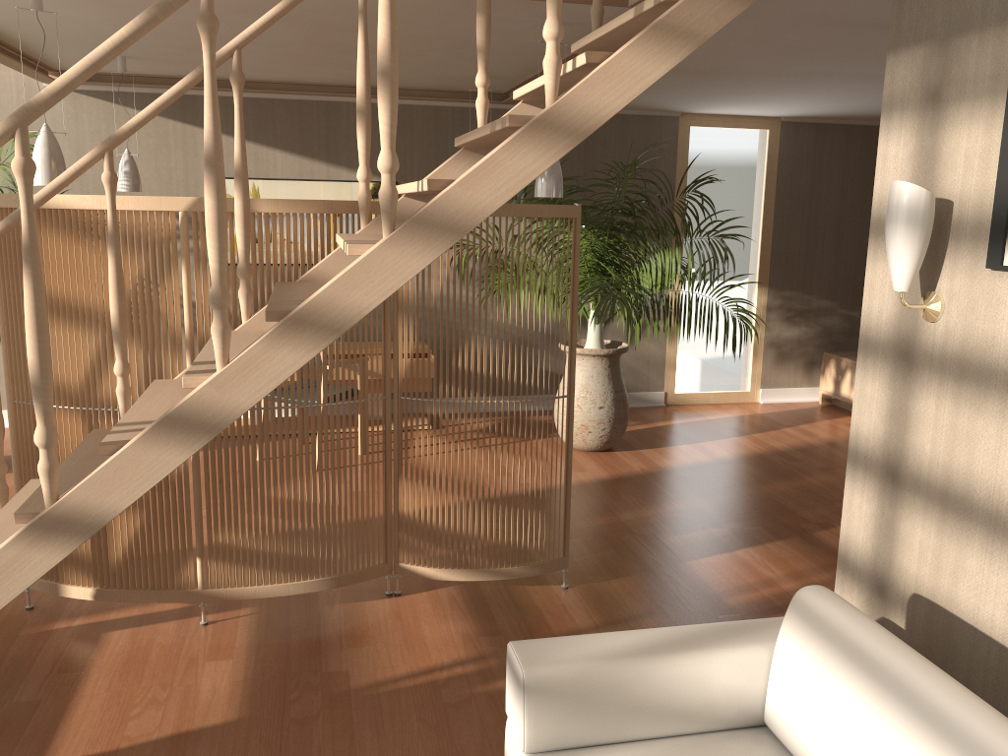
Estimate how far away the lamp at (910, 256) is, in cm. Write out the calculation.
Edges: (912, 183), (923, 318)
True span: about 34.1 cm
Span in pixels = sqrt((923 - 912)^2 + (318 - 183)^2) = 135 px
Focal length: about 870 px
Distance from the camera = focal length * true span / span in pixels = 870 * 34.1 / 135 = 219.8 cm
